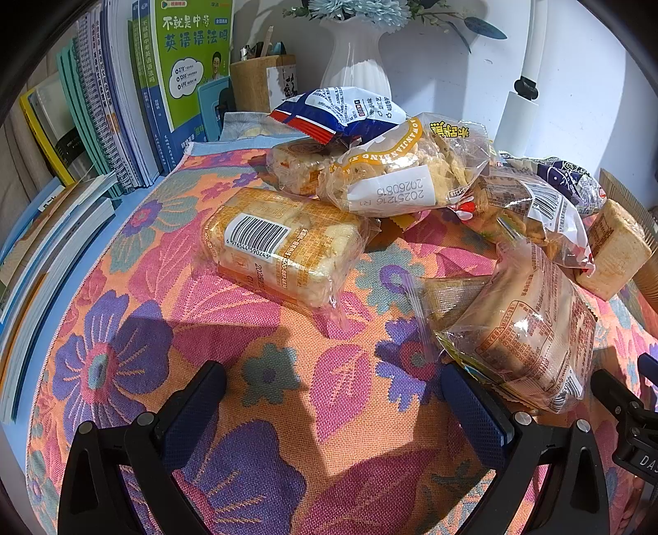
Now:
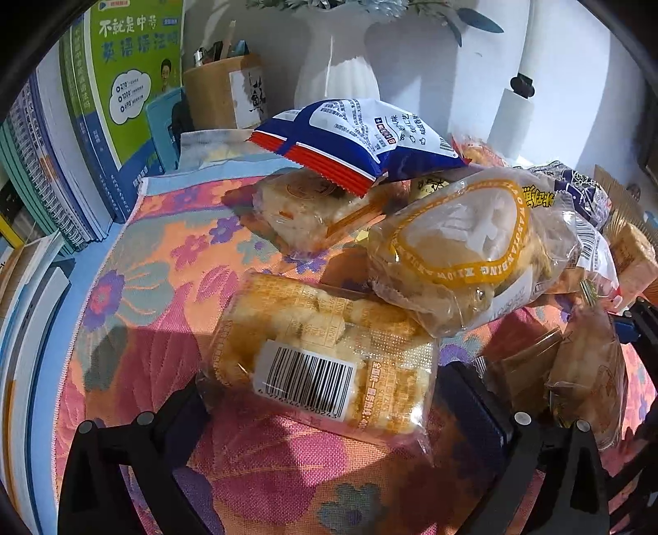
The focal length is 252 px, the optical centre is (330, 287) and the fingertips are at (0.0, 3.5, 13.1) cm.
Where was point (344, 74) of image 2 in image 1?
[357, 73]
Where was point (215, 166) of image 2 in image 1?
[248, 139]
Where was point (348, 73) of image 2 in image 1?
[360, 73]
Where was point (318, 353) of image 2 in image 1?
[268, 220]
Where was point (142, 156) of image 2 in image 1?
[191, 126]
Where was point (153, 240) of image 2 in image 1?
[190, 183]
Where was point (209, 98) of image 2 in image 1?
[250, 87]
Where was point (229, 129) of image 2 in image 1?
[263, 112]
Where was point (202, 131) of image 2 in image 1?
[242, 112]
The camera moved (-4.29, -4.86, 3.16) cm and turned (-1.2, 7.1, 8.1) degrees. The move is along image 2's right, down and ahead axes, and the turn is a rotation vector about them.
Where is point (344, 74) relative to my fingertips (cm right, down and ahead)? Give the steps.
Match in image 1: (357, 73)
Lens distortion: too large to triangulate
Estimated depth: about 17.2 cm
Right of the camera: about 1.3 cm
Down from the camera: about -19.9 cm
From the fingertips = (right, down, depth) - fingertips = (1.3, -19.9, 17.2) - (0.0, 3.5, 13.1) = (1.3, -23.4, 4.1) cm
Between the fingers? no
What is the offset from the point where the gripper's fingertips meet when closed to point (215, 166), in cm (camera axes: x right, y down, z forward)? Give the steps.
Match in image 1: (248, 139)
Lens distortion: too large to triangulate
Estimated depth: about 19.8 cm
Right of the camera: about -10.7 cm
Down from the camera: about -11.3 cm
From the fingertips = (right, down, depth) - fingertips = (-10.7, -11.3, 19.8) - (0.0, 3.5, 13.1) = (-10.7, -14.8, 6.7) cm
Between the fingers? no
